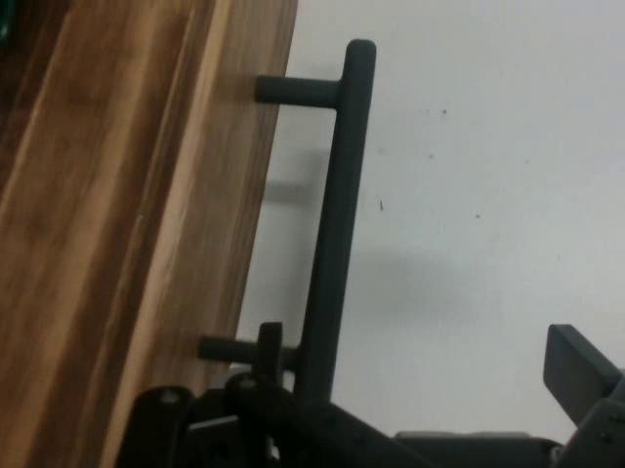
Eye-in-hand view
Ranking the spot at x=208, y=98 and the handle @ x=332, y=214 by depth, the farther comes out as the handle @ x=332, y=214.
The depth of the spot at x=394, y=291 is 31.2 centimeters.
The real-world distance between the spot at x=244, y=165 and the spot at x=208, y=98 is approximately 6.5 centimeters.
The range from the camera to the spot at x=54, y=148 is 20.0 centimeters.
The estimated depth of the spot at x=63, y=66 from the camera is 21.2 centimeters.
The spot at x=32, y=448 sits 16.4 centimeters from the camera.
